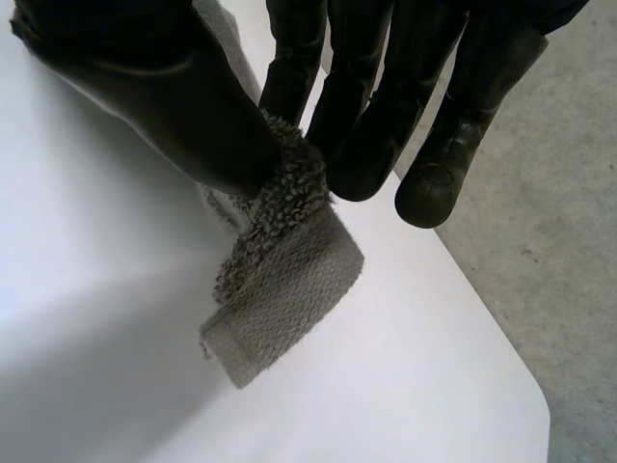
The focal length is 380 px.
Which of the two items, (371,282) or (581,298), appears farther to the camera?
(581,298)

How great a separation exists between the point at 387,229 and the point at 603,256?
0.318 meters

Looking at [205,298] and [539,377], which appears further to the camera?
[539,377]

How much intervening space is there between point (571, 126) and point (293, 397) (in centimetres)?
53.5

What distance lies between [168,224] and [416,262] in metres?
0.379

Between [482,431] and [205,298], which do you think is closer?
[205,298]

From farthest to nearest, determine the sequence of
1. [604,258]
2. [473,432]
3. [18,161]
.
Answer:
[604,258] → [473,432] → [18,161]

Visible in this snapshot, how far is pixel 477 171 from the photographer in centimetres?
62.1

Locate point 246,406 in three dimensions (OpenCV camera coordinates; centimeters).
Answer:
(-4.2, 12.8, 27.2)

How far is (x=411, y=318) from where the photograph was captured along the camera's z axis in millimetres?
471

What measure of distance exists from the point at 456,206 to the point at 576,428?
0.411 meters

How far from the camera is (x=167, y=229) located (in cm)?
31.4

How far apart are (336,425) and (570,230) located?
477 millimetres

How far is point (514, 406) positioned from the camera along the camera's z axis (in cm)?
53.5

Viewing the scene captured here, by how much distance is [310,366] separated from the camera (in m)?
0.328

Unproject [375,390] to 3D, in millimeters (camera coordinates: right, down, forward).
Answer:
(67, 154, 361)

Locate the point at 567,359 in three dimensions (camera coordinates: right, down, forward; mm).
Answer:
(421, 210, 603)

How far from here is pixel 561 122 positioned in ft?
1.780

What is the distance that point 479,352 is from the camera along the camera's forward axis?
54.8 cm

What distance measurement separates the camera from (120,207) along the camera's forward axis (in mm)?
295

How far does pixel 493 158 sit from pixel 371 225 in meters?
0.245

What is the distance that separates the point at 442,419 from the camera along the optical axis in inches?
15.97

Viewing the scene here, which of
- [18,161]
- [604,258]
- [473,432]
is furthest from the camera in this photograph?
[604,258]
